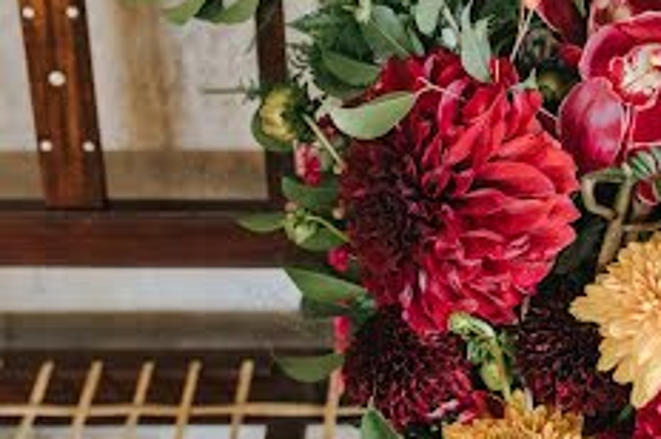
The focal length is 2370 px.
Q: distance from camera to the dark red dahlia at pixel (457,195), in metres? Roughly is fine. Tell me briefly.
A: Roughly 1.2 m from the viewpoint.
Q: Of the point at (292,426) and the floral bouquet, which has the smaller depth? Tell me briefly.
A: The nearer one is the floral bouquet.
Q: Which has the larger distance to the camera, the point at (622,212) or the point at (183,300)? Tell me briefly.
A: That would be the point at (183,300).
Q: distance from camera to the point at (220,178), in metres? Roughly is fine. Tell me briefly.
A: Around 1.7 m.
